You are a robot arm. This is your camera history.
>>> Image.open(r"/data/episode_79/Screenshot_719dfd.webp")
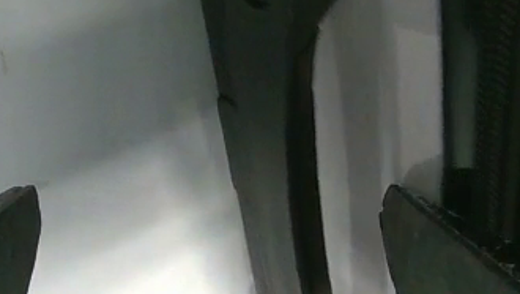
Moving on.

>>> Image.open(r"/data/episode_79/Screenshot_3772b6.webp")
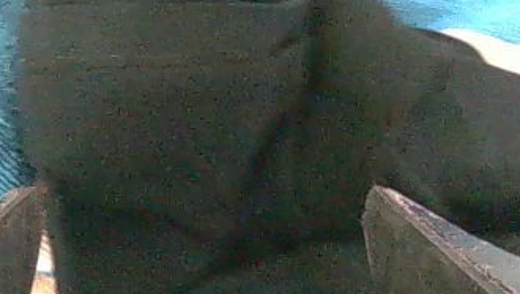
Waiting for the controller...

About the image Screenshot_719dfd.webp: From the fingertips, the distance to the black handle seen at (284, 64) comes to 38 mm.
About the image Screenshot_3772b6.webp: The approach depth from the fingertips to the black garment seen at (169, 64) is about 30 mm.
